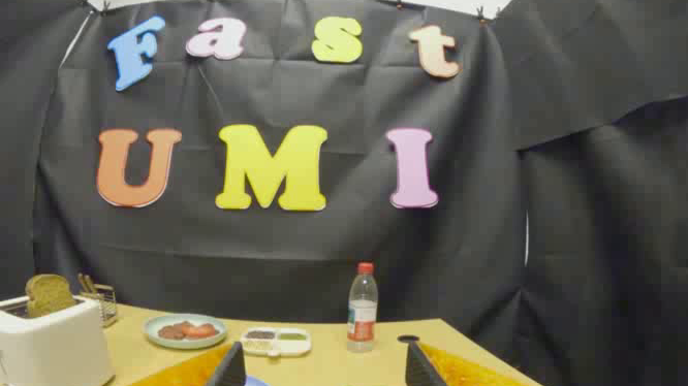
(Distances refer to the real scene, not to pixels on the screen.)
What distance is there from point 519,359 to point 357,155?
1.002m

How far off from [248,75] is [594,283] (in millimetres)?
1320

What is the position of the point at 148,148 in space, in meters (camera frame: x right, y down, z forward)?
(-0.673, -0.182, 0.995)

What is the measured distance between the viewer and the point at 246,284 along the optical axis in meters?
0.965

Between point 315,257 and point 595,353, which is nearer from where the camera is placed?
point 595,353

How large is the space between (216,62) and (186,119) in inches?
10.41

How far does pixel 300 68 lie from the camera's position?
1086 millimetres

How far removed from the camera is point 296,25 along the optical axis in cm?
109.4

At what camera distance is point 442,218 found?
1064 mm

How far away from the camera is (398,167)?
42.02 inches

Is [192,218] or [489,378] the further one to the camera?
[192,218]

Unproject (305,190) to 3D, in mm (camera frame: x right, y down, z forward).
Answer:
(-122, -10, 1048)

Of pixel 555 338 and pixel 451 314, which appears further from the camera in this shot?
pixel 451 314

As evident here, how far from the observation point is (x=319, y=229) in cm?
102.6

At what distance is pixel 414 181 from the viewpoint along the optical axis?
1.063m

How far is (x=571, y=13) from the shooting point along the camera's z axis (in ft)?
2.330

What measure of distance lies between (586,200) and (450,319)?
0.628 metres
